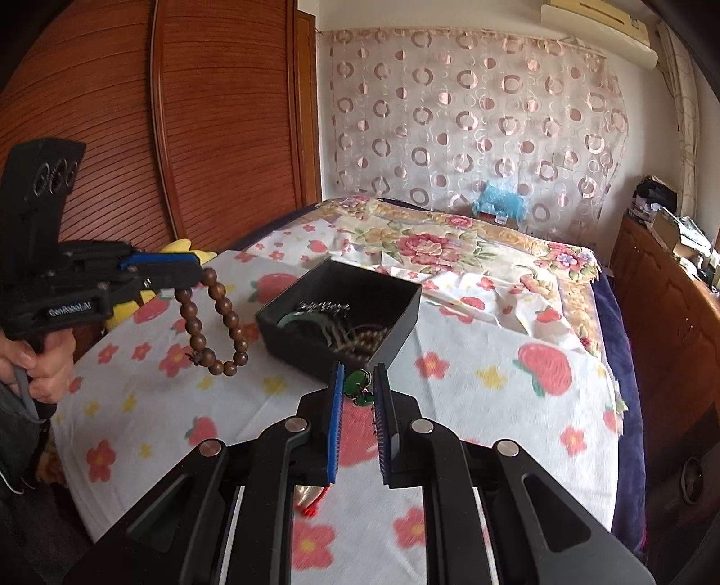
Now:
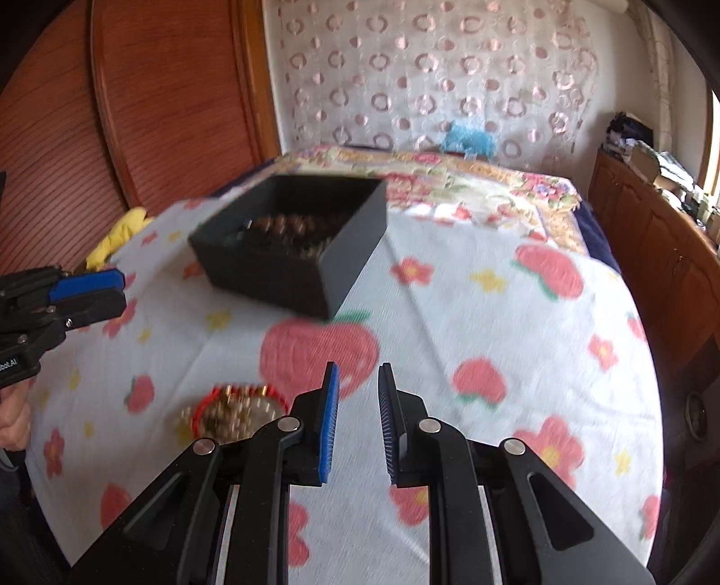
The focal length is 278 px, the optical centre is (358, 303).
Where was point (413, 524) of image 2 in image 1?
[407, 547]
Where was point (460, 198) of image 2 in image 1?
[486, 267]
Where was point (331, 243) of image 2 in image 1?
[376, 351]
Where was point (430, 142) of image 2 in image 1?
[464, 200]
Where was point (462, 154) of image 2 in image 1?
[493, 216]
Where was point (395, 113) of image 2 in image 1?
[434, 169]
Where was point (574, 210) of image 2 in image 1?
[593, 282]
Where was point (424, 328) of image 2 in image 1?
[434, 414]
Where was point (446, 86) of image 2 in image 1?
[483, 146]
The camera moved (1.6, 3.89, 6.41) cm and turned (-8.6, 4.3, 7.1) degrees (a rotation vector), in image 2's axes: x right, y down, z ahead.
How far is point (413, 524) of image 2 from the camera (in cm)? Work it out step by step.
Same point in image 1: (407, 547)
Lens distortion: too large to triangulate
Estimated depth ~ 10.1 cm
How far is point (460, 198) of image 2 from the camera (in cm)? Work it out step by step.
Same point in image 1: (486, 267)
Lens distortion: too large to triangulate
Estimated depth ~ 90.2 cm
